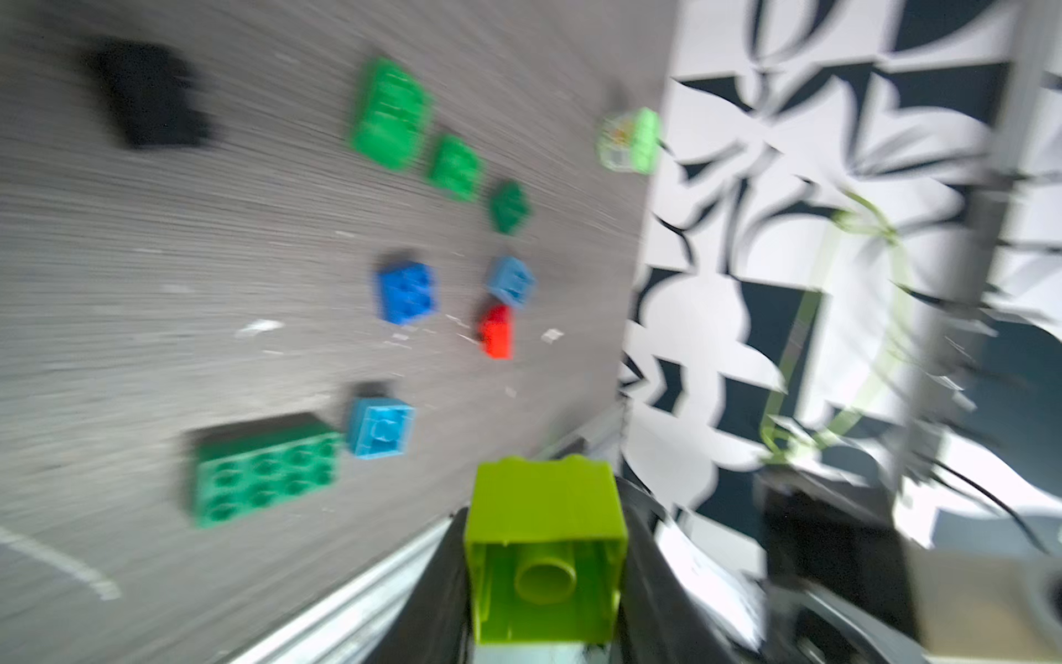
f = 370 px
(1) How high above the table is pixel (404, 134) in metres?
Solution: 0.022 m
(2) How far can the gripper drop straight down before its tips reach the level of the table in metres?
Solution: 0.185 m
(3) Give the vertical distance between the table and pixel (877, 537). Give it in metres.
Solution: 0.294 m
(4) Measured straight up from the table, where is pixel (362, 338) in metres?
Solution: 0.000 m
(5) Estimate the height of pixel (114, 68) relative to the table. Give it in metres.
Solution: 0.029 m
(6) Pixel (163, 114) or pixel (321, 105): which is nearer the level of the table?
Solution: pixel (321, 105)
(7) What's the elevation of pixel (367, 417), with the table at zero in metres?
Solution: 0.021 m
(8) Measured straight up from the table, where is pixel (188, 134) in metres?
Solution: 0.032 m
